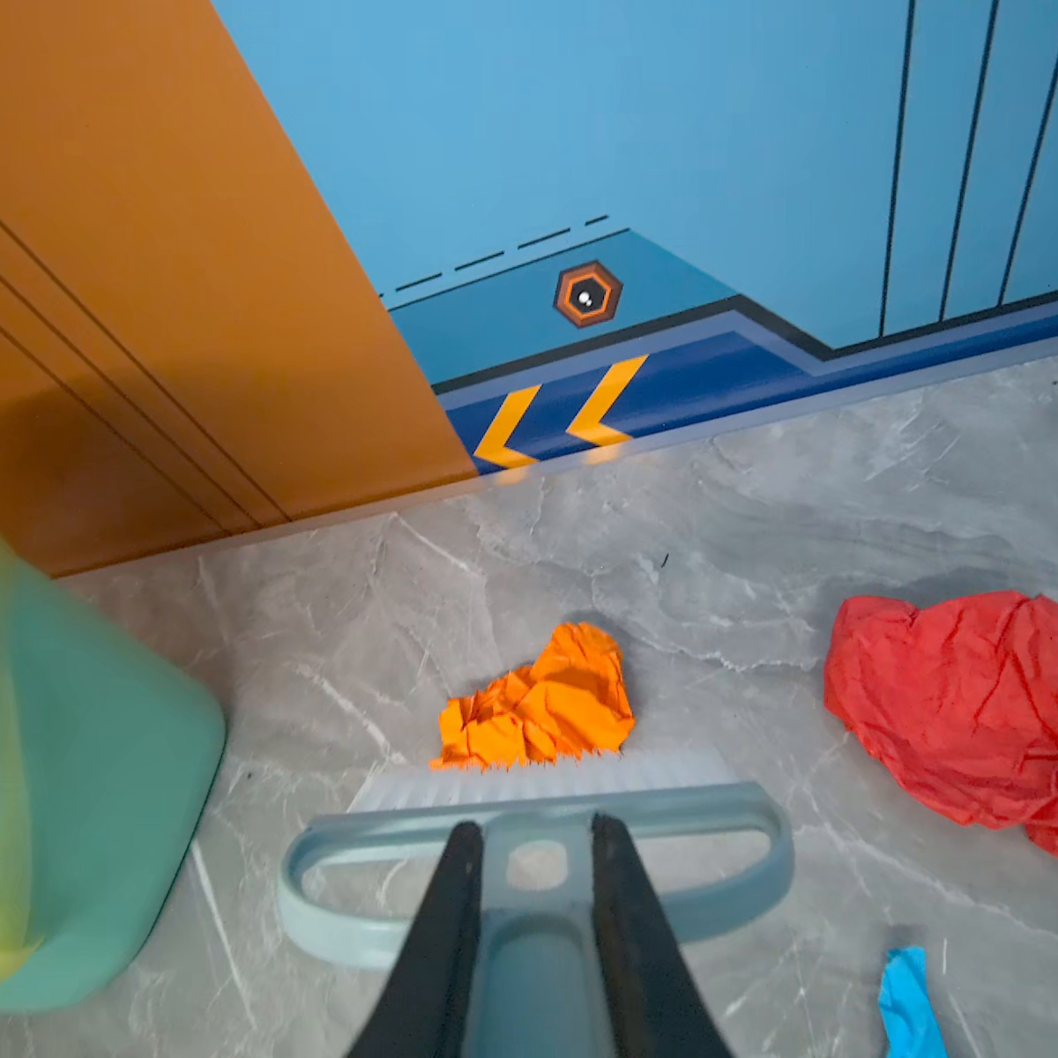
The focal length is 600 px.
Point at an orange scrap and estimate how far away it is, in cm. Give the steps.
Pixel: (555, 711)
Edges: (443, 712), (623, 682)
Span in the image = sqrt((623 - 443)^2 + (712 - 682)^2) = 182 px
Real span ≈ 10.7 cm
Depth = focal length * real span / span in the image = 600 * 10.7 / 182 = 35.3 cm
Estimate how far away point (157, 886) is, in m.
0.359
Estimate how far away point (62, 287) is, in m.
0.410
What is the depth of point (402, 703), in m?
0.393
